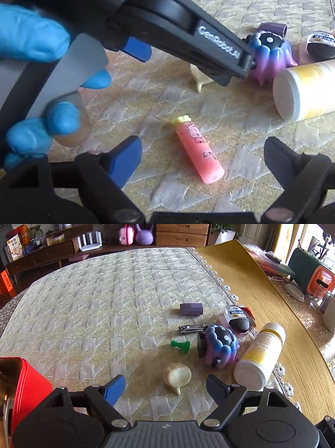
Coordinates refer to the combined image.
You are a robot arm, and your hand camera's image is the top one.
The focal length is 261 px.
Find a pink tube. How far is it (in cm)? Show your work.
Location: (201, 149)
Endpoints: (187, 155), (208, 142)
Size in the image = sqrt((208 - 187)^2 + (155 - 142)^2) = 25 px
Actual size ≈ 1.8 cm
Distance = focal length * actual size / size in the image = 261 * 1.8 / 25 = 18.8 cm
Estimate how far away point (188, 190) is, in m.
0.17
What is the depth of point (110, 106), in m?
0.24
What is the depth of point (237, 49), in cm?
14.7
